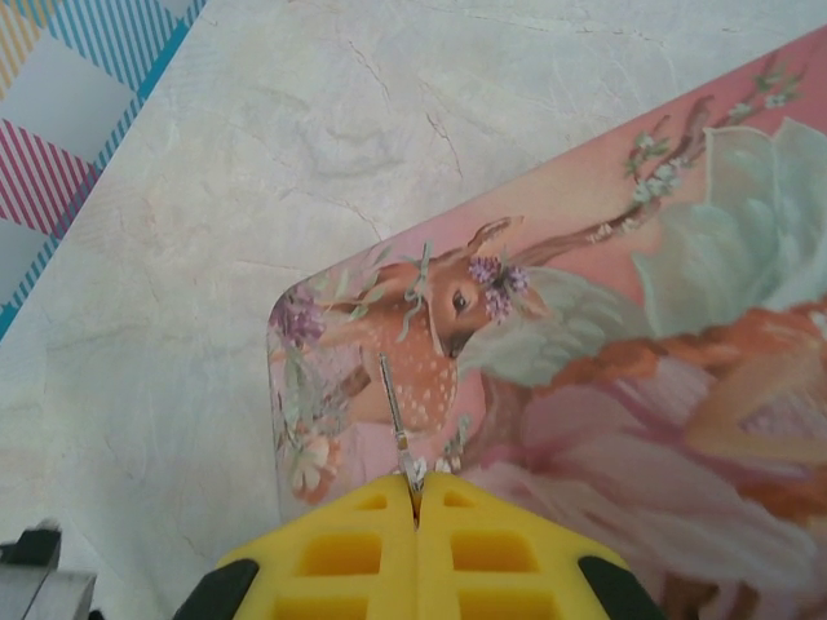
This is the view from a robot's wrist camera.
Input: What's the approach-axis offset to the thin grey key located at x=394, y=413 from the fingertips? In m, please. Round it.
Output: 0.03 m
